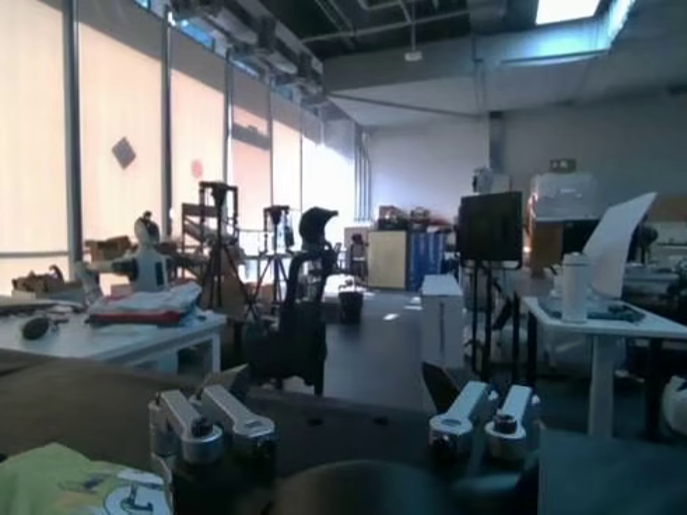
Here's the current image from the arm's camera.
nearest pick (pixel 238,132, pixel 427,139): pixel 238,132
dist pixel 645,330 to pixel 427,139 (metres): 7.04
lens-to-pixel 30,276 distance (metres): 3.51
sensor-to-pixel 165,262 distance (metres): 3.27
